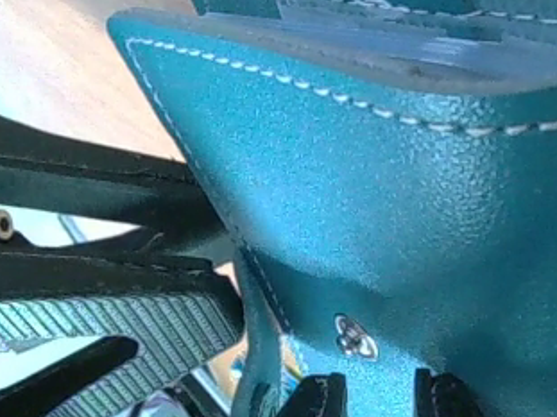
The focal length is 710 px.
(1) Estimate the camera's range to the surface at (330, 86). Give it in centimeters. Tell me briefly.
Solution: The surface at (330, 86) sits about 6.6 cm away.
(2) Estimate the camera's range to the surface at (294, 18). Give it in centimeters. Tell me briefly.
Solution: The surface at (294, 18) sits about 8.4 cm away.
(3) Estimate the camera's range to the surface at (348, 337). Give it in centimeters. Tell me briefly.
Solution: The surface at (348, 337) sits about 10.1 cm away.
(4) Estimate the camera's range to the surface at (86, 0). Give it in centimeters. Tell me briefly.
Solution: The surface at (86, 0) sits about 18.4 cm away.
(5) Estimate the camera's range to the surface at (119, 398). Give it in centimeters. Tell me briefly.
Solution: The surface at (119, 398) sits about 11.9 cm away.
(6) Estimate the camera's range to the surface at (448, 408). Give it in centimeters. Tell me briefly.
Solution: The surface at (448, 408) sits about 7.9 cm away.
